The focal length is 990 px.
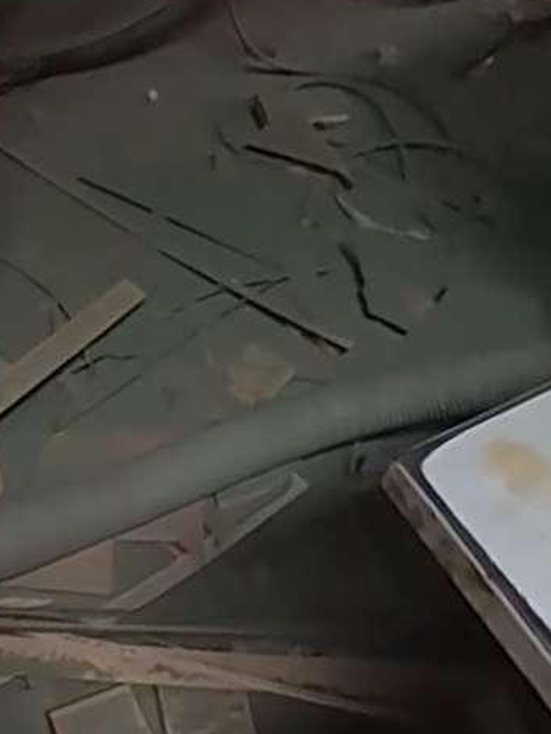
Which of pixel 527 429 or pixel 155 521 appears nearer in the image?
pixel 527 429

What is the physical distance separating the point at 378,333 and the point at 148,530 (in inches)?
22.95

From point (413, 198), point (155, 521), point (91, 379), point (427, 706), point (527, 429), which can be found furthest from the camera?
point (413, 198)

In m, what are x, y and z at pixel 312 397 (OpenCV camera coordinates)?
(0.055, 0.051, 1.614)

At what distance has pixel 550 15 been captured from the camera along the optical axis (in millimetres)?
2420

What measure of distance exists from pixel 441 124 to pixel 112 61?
693 millimetres

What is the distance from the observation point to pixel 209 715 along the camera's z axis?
1.366 metres

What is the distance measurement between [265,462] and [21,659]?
49.8 centimetres

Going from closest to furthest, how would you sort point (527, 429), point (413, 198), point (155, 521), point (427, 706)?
1. point (527, 429)
2. point (427, 706)
3. point (155, 521)
4. point (413, 198)

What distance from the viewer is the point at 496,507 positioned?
2.180 ft

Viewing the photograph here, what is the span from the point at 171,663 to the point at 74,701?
0.487 feet

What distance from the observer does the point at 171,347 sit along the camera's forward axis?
5.796ft

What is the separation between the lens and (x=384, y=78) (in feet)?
7.600

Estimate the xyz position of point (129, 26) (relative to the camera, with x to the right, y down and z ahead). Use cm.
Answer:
(-29.5, -67.5, 200.1)

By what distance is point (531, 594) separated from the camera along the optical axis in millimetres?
640

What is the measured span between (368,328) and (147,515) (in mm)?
569

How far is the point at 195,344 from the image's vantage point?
1786 millimetres

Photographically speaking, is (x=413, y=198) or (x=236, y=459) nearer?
(x=236, y=459)

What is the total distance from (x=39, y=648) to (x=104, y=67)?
4.055 ft

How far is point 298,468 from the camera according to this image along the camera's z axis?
5.362ft

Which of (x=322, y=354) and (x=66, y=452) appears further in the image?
(x=322, y=354)

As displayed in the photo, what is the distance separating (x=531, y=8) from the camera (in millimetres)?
2430

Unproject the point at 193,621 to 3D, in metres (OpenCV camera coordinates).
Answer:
(-0.123, 0.379, 1.450)
